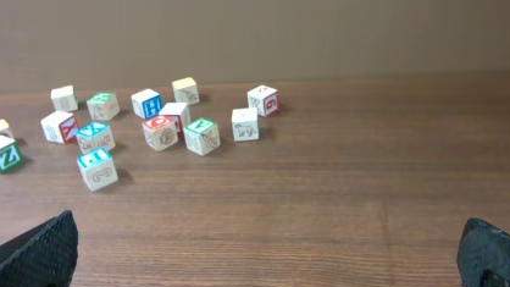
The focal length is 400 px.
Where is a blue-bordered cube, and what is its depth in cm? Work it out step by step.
Location: (94, 134)
Edge pixels: (77, 139), (111, 134)
Apparent size = √((111 - 77)² + (139 - 134)²) = 34 px
Real size ≈ 3.9 cm
Depth = focal length × real size / apparent size = 400 × 3.9 / 34 = 45.9 cm
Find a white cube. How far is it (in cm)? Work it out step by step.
Location: (96, 165)
Edge pixels: (91, 152), (105, 186)
Apparent size = √((105 - 91)² + (186 - 152)²) = 37 px
Real size ≈ 3.9 cm
Depth = focal length × real size / apparent size = 400 × 3.9 / 37 = 42.2 cm
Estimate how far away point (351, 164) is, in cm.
42.0
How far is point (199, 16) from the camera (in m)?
0.599
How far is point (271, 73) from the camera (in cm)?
63.4
